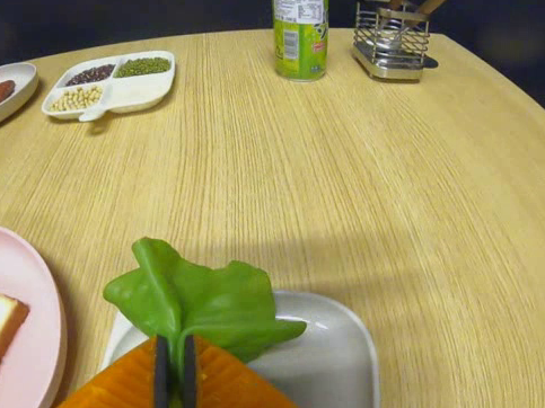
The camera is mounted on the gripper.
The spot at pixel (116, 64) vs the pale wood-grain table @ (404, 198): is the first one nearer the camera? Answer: Nope.
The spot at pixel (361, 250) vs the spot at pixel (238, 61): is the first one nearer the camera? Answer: Yep.
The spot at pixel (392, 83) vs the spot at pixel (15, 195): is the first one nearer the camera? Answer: Nope.
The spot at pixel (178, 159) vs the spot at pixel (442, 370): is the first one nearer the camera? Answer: Nope.
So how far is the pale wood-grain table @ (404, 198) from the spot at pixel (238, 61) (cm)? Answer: Roughly 29.9 cm.
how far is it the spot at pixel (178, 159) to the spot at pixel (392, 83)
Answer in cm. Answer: Roughly 26.6 cm.
